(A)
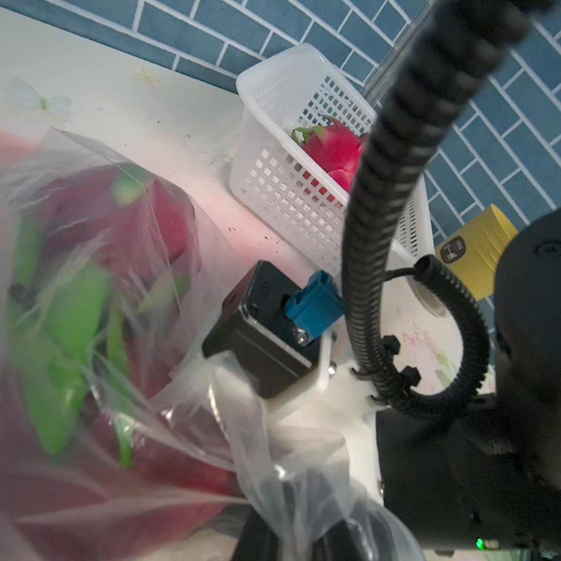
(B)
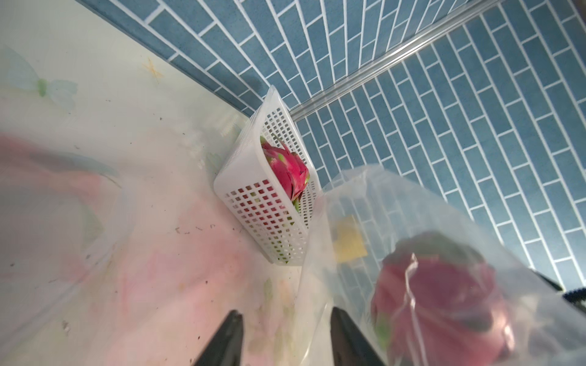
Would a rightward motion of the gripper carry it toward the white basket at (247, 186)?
Nope.
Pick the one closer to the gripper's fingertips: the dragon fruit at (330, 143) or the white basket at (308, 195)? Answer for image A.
white basket
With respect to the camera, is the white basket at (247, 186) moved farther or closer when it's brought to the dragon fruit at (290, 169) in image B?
farther
